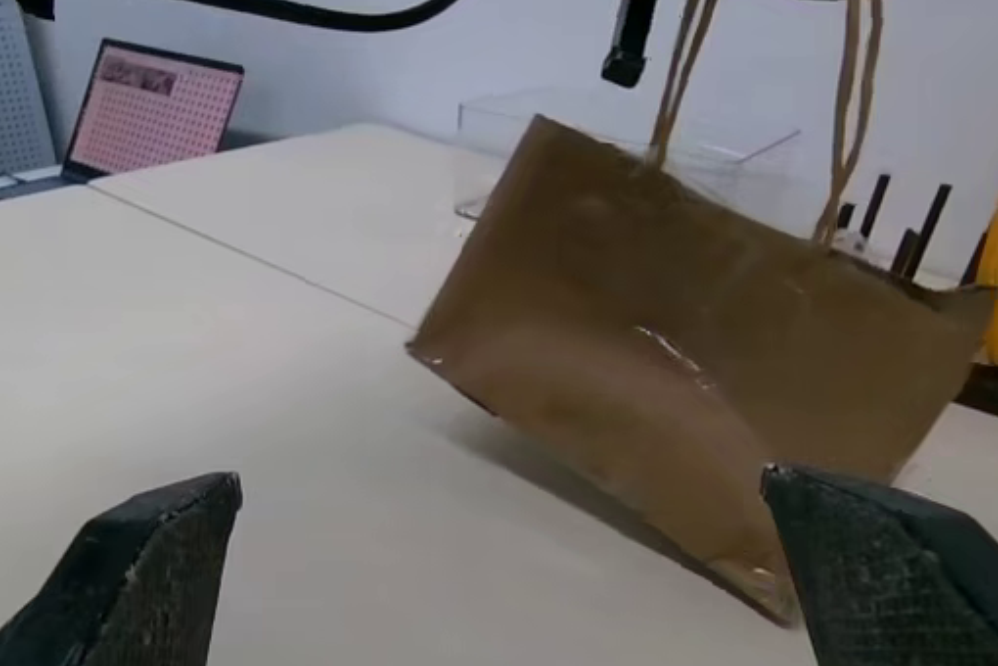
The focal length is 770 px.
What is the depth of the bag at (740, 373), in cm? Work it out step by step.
Real size ~ 18.6 cm
Endpoints: (474, 227), (903, 463)
Size in the image = sqrt((903 - 474)**2 + (463 - 227)**2) = 490 px
Depth = focal length * real size / size in the image = 770 * 18.6 / 490 = 29.2 cm
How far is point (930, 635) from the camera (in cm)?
6.9
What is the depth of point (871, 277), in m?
0.275
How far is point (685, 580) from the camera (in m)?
0.302
